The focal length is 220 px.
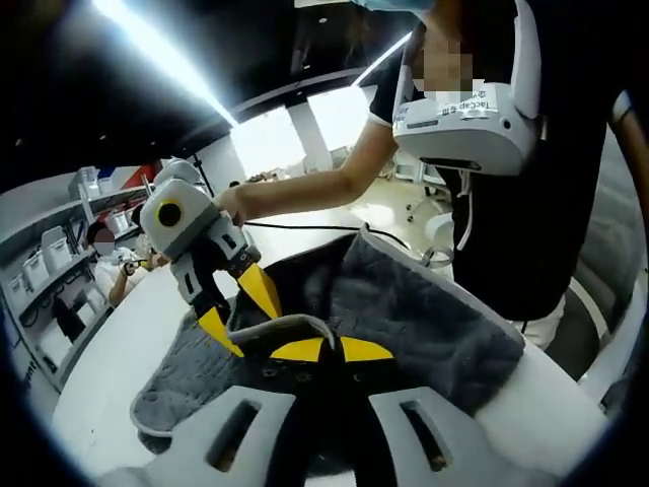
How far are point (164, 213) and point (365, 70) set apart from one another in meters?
5.818

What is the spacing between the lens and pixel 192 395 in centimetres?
14.5

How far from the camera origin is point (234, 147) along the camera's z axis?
17.485 feet

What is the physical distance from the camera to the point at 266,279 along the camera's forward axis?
0.173 metres

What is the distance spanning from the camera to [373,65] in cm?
365.7

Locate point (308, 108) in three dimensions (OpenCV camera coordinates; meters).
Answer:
(-0.555, -3.828, 5.247)

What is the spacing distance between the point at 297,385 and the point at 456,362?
0.337 feet

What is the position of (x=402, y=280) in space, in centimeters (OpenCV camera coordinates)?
(5.7, 2.9, 15.8)

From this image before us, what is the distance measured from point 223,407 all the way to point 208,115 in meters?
5.518

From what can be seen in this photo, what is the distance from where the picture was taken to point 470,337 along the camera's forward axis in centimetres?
10.9

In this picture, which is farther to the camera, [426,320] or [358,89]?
[358,89]

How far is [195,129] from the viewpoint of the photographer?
401.9 cm

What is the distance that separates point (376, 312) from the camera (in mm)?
178

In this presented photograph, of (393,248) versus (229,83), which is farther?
(229,83)

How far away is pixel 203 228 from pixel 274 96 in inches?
226.37

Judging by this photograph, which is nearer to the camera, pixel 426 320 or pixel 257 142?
pixel 426 320

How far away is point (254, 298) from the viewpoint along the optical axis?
16.0 cm

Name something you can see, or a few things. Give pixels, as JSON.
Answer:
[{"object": "white bench", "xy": [112, 370]}]
